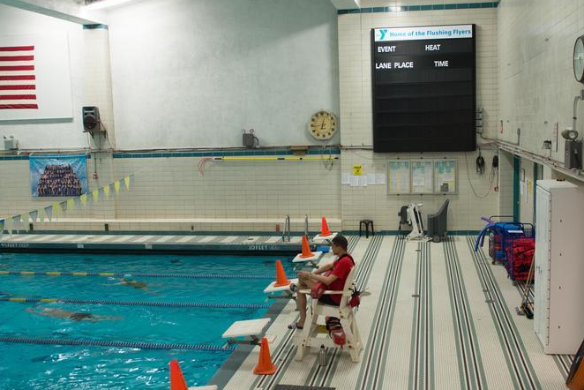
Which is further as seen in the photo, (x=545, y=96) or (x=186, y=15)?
(x=186, y=15)

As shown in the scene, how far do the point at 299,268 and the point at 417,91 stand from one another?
14.0 ft

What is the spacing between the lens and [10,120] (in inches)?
590

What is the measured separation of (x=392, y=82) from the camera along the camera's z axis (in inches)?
463

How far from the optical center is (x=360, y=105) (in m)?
12.3

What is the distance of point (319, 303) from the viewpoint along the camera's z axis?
20.1ft

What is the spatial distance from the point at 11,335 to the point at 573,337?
7.04 metres

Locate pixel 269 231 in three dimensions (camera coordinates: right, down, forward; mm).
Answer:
(-485, 810, 13256)

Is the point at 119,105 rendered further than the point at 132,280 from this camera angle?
Yes

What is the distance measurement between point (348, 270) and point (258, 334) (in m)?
1.42

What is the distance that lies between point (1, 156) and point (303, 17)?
26.9ft

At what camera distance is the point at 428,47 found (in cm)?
1163

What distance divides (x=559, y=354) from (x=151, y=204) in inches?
411

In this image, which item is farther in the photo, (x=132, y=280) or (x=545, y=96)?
(x=132, y=280)

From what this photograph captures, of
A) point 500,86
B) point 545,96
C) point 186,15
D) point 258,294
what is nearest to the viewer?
point 545,96

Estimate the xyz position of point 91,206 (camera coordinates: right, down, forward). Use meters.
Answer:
(-4.77, 0.29, 14.60)

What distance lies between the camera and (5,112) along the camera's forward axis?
14998mm

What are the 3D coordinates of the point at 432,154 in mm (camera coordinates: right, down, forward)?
(2927, -834, 12223)

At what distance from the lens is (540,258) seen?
601 centimetres

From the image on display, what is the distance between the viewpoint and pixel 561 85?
627 cm

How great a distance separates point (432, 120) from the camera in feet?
38.6

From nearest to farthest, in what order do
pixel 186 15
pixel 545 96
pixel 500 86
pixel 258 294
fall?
1. pixel 545 96
2. pixel 258 294
3. pixel 500 86
4. pixel 186 15

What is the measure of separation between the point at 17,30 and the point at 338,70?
25.4 ft
